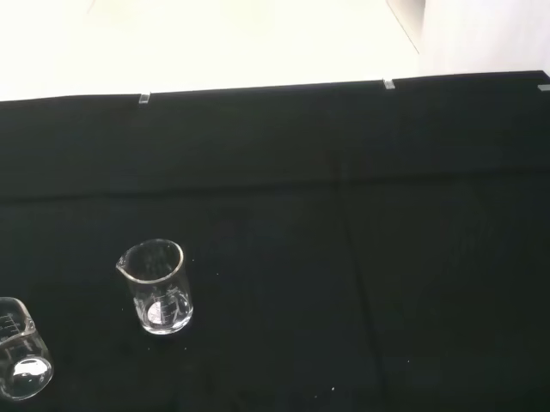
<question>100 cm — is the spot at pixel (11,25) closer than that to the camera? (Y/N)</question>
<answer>N</answer>
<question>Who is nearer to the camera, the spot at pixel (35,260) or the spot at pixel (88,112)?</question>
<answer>the spot at pixel (35,260)</answer>
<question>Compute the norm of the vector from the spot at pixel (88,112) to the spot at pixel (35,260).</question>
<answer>approx. 41.5 cm</answer>
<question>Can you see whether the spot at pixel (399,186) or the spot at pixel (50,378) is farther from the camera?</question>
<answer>the spot at pixel (399,186)</answer>
